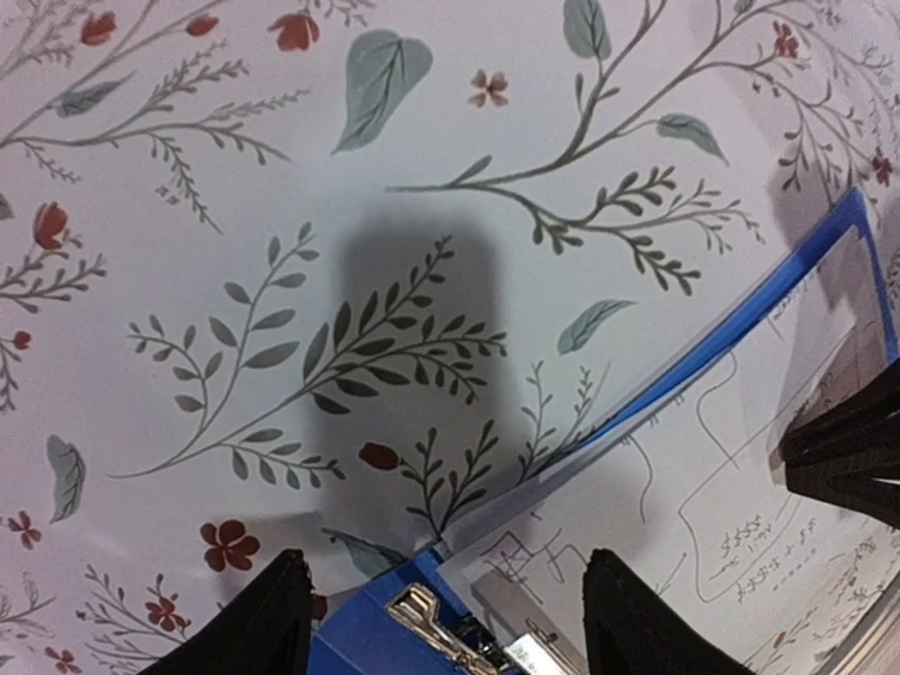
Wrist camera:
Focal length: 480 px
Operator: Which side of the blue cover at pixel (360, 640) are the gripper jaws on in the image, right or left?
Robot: Right
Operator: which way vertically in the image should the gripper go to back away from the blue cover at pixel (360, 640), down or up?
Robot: Up
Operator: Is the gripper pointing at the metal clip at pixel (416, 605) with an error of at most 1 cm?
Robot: No
